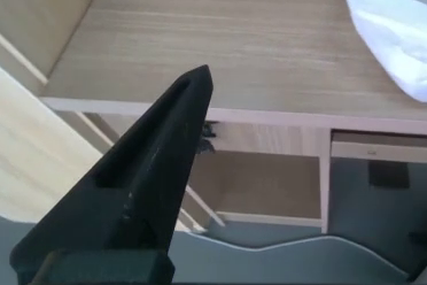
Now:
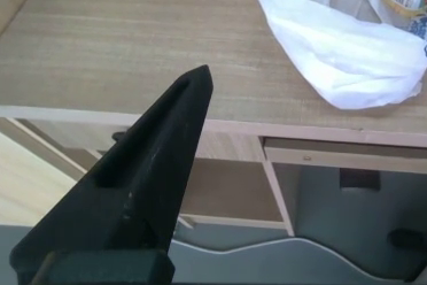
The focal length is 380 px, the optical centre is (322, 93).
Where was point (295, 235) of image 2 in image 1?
[328, 232]
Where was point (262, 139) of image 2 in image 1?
[331, 133]
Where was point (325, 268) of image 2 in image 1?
[359, 265]
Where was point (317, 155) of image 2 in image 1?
[383, 149]
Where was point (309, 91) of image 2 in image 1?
[387, 85]
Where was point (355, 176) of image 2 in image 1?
[385, 174]
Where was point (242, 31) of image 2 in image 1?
[313, 26]
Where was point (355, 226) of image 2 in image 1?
[387, 224]
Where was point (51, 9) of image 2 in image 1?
[120, 5]
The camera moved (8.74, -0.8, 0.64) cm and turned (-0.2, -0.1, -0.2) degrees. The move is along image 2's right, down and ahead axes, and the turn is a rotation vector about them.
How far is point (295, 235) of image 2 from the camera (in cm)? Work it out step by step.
Match in image 1: (328, 232)
Lens distortion: small
With the camera's turn undone = (328, 232) rotated by (0.2, 0.1, 0.2) degrees = (328, 231)
Disparity in x = 328 - 295 = 33 px
Pixels from centre = 328 - 322 = 6 px
Depth = (focal length · move right - pixels from centre · move ahead) / disparity = (380 · 8.74 - 6 · 0.64) / 33 = (3321.2 - 3.84) / 33 = 3317.36 / 33 = 100.5 cm
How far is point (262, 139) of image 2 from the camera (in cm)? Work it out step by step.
Match in image 1: (331, 133)
Lens distortion: small
With the camera's turn undone = (331, 133) rotated by (0.2, 0.1, 0.2) degrees = (332, 132)
Disparity in x = 332 - 262 = 70 px
Pixels from centre = 332 - 322 = 10 px
Depth = (focal length · move right - pixels from centre · move ahead) / disparity = (380 · 8.74 - 10 · 0.64) / 70 = (3321.2 - 6.4) / 70 = 3314.8 / 70 = 47.4 cm
